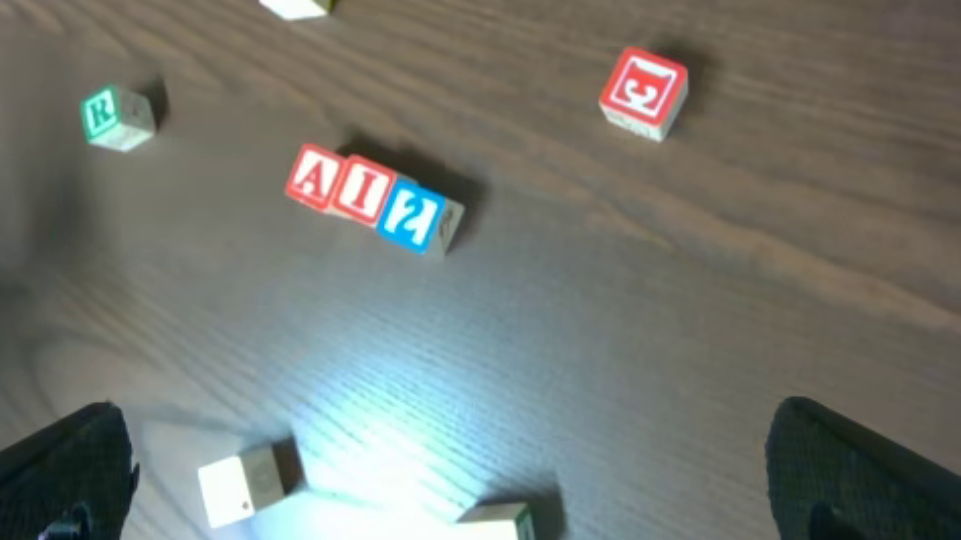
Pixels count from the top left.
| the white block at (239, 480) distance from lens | 14 inches. |
